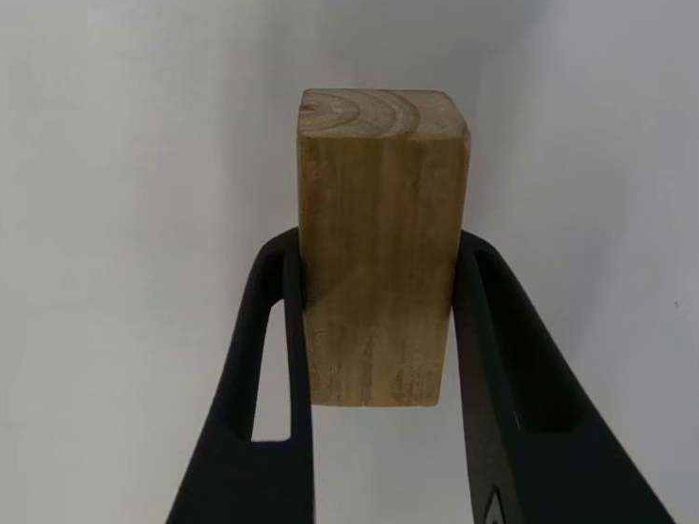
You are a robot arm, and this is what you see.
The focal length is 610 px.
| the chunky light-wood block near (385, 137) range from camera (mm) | 100 |
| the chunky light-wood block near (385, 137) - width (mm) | 28 |
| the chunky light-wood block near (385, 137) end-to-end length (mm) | 64 |
